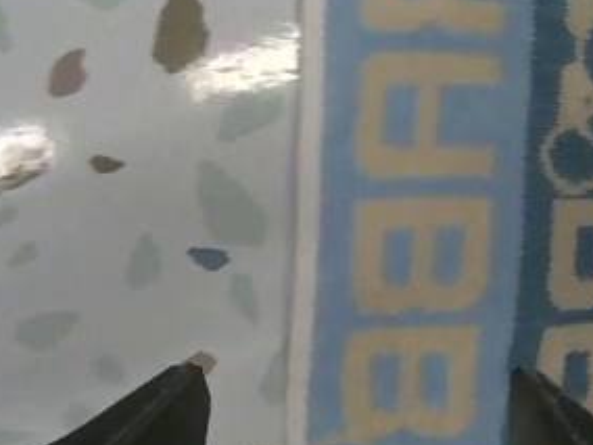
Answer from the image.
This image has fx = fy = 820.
Q: Find the distance between the spot at [115, 349] and the camera.
A: 23.6 centimetres
Q: Tell me the distance between the camera and the spot at [466, 412].
A: 24.6 centimetres
Q: Distance of the spot at [437, 24] from the lens?
A: 23.3 centimetres
Q: Taking depth into account, what's the distance between the spot at [191, 65] and the spot at [437, 24]?
A: 7.1 centimetres
Q: How far away does the spot at [222, 74] sit from the point where this was shot?
A: 23.0 centimetres
Q: Distance of the spot at [268, 92] from camera < 14 centimetres?
A: No
